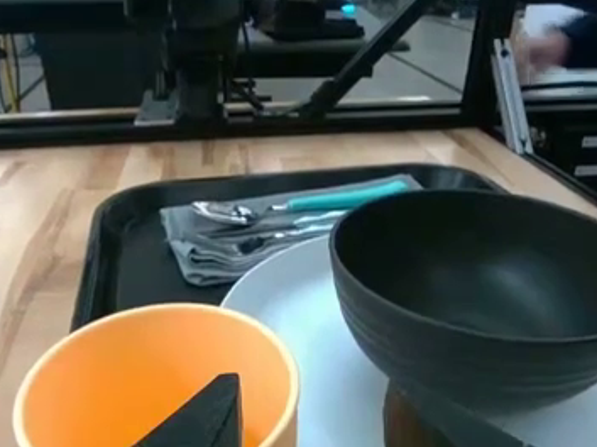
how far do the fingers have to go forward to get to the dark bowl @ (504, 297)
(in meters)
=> 0.207 m.
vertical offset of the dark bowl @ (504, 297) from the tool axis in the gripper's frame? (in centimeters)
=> Down: 5.1 cm.
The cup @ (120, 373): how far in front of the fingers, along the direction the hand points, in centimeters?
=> 8.2 cm.
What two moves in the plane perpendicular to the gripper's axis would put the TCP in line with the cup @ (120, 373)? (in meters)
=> Left: 0.063 m, then down: 0.037 m.
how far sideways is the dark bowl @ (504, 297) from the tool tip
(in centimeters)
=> Right: 13.1 cm.
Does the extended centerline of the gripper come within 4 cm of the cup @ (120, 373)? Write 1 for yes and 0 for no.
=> 0
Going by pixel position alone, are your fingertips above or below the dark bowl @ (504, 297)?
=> Below.
